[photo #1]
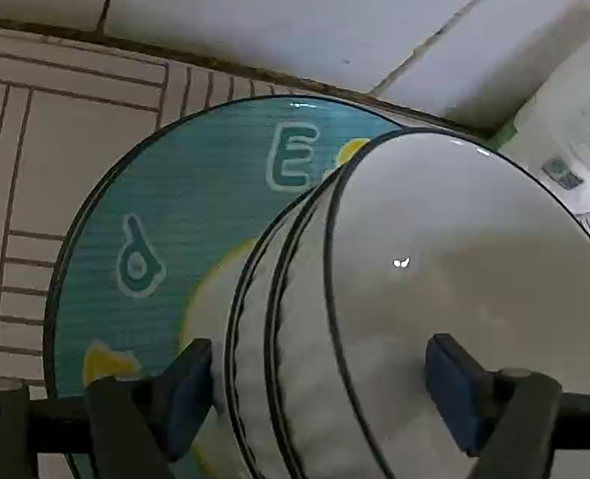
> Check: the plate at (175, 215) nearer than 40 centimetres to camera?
yes
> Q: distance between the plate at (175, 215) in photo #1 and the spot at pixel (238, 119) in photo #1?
Around 4.2 centimetres, point to point.
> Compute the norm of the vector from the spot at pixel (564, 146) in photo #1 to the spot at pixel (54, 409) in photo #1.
27.6 centimetres
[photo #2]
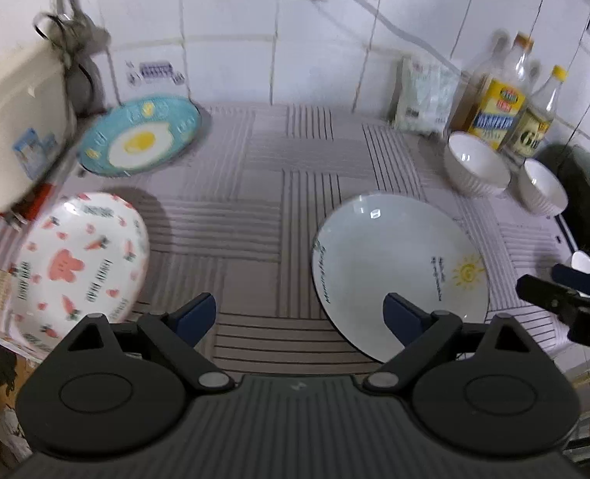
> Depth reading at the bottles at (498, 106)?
It's 37.9 centimetres away.
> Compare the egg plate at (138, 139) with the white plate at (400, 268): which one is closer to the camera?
The white plate is in front.
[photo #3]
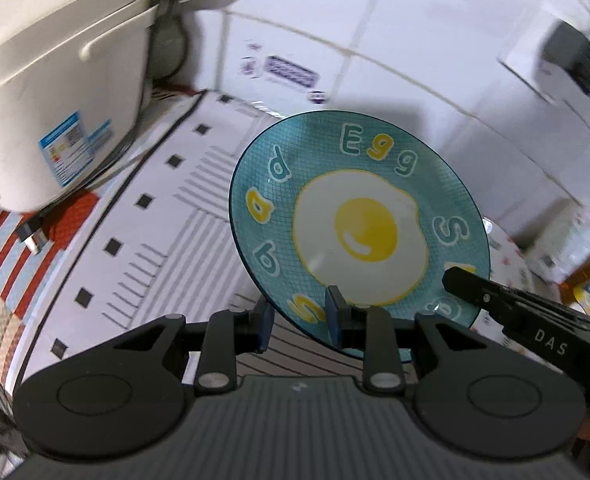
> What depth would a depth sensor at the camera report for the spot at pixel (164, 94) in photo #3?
33.8 centimetres or so.
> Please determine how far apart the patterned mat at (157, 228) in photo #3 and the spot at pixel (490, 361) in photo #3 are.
About 27.5 centimetres, straight-line.
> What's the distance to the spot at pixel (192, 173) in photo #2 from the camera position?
Estimated at 35.5 centimetres.
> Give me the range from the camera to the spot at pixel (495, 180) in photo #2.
It's roughly 38.7 centimetres from the lens.
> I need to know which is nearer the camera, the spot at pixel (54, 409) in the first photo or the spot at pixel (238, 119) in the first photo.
The spot at pixel (54, 409) in the first photo is nearer.
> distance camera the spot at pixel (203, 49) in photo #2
Approximately 38.0 centimetres.
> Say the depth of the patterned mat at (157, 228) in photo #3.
Looks like 26.0 centimetres.
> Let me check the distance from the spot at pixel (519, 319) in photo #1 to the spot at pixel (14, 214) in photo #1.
That's roughly 18.7 centimetres.
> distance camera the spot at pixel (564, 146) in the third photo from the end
The depth is 27.5 centimetres.
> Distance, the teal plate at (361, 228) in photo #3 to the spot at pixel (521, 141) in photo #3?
My estimate is 26.6 centimetres.
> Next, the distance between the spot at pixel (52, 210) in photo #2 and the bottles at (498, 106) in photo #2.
Just about 70.8 centimetres.
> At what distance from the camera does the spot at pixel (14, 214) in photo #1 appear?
Looks like 19.5 centimetres.
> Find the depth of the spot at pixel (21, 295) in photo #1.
18.8 centimetres.
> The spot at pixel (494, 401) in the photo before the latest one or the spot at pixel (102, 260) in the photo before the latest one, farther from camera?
I think the spot at pixel (102, 260) in the photo before the latest one.
